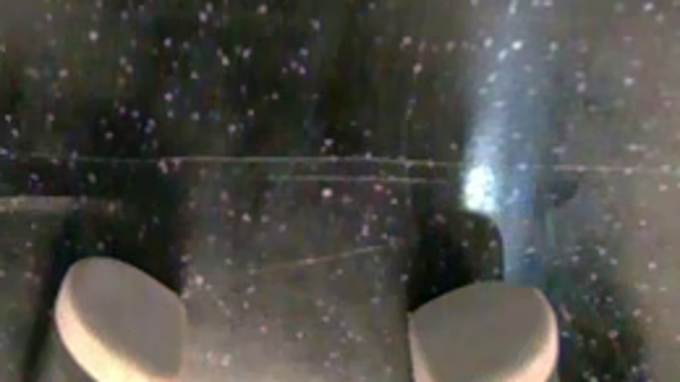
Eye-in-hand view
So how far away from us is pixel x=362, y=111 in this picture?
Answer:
Roughly 7.7 cm from the viewpoint.
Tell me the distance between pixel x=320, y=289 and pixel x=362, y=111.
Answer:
Close to 1.8 cm.
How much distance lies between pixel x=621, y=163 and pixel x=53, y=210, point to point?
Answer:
Around 5.3 cm, point to point.
